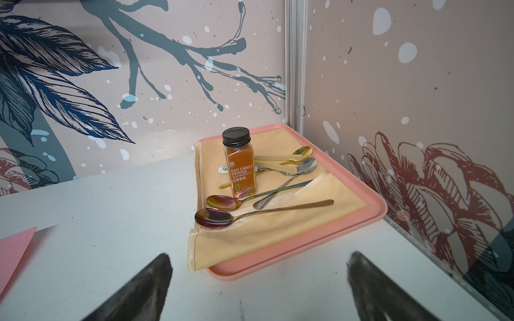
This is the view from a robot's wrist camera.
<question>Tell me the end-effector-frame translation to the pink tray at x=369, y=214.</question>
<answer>Right by 15.7 cm, down by 9.3 cm, forward by 13.5 cm.</answer>
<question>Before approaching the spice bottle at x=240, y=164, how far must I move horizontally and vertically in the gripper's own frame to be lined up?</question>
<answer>Left by 2.9 cm, down by 4.4 cm.</answer>
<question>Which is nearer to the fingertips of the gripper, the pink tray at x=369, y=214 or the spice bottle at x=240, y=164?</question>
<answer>The spice bottle.</answer>
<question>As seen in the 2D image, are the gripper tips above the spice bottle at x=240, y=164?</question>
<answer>No.</answer>
